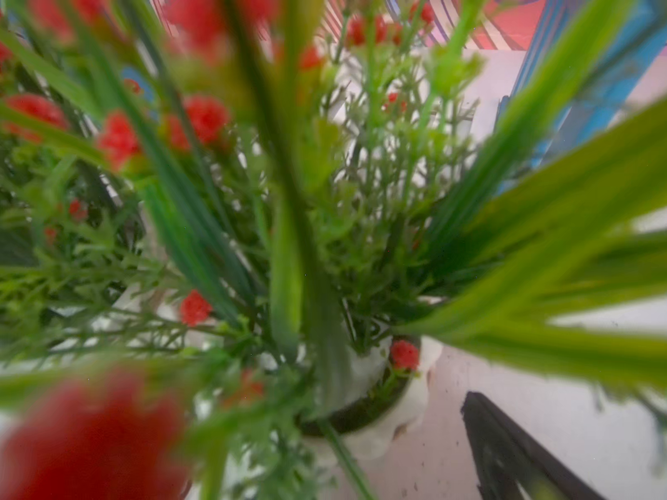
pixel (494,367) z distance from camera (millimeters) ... 163
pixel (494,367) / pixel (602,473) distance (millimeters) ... 58
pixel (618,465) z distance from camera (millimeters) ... 135
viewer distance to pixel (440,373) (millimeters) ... 163
